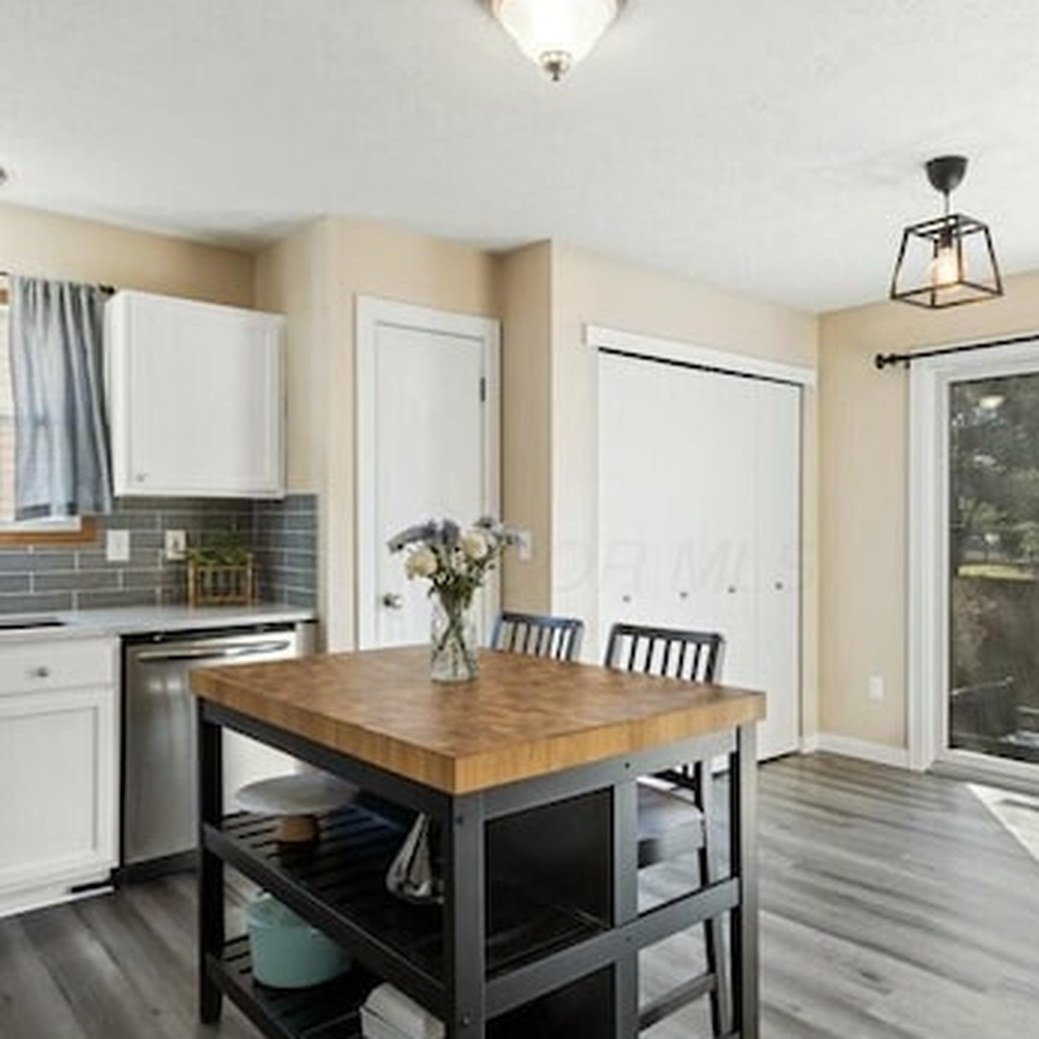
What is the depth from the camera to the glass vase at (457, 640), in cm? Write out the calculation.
Opposite edges: (454, 598), (454, 682)
Physical span parallel to the image plane ≈ 20.6 cm
Span in the image = 682 − 598 = 84 px
Focal length ≈ 940 px
Distance = focal length × physical span ÷ span in the image = 940 × 20.6 ÷ 84 = 230.5 cm
